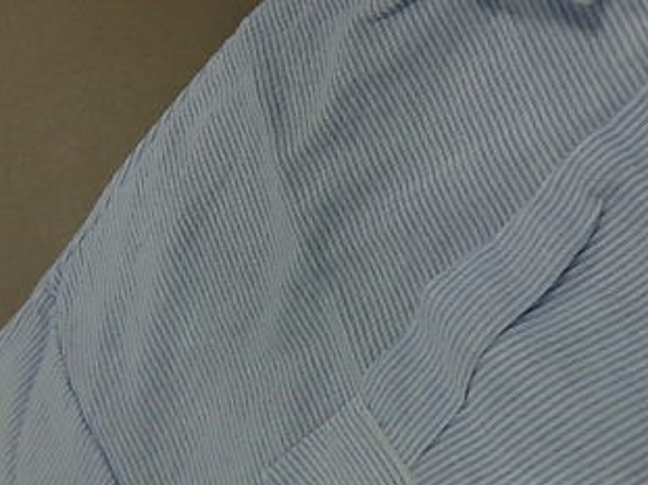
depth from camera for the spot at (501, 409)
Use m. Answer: The camera is 0.277 meters from the spot at (501, 409).
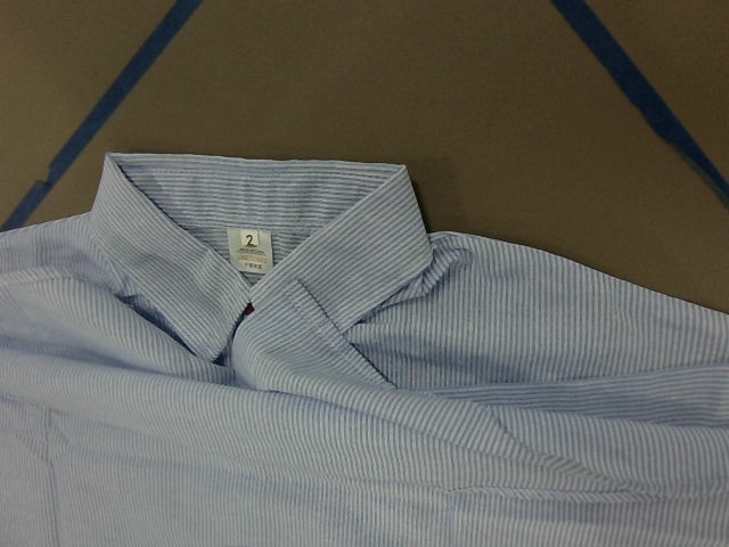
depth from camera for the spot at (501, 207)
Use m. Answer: The camera is 0.246 meters from the spot at (501, 207).
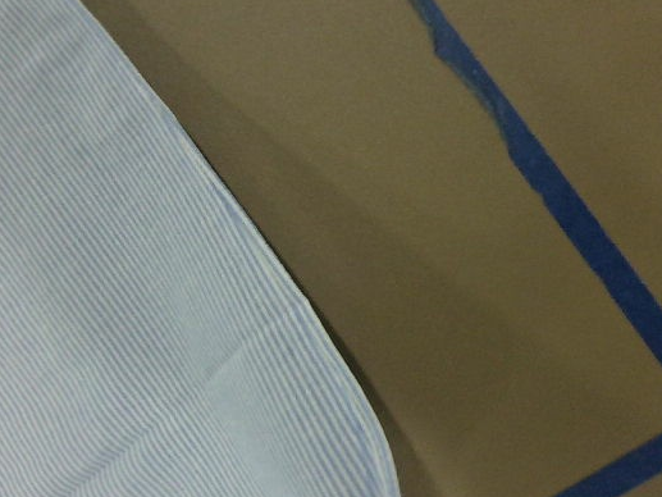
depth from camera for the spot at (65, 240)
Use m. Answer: The camera is 0.214 meters from the spot at (65, 240).
